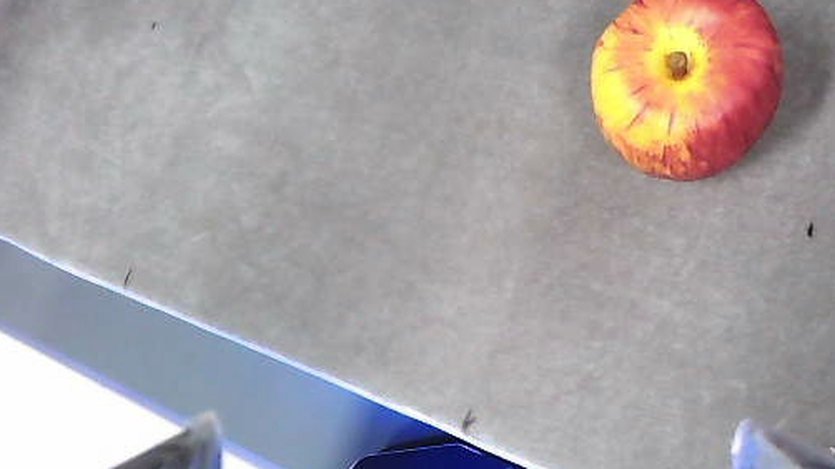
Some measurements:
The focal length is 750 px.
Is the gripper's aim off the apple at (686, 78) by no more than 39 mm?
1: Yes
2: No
2
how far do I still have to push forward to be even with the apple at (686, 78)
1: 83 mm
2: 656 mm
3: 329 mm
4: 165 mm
4
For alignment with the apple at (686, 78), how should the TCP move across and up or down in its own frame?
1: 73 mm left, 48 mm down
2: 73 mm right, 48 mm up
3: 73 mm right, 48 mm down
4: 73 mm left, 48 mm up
2
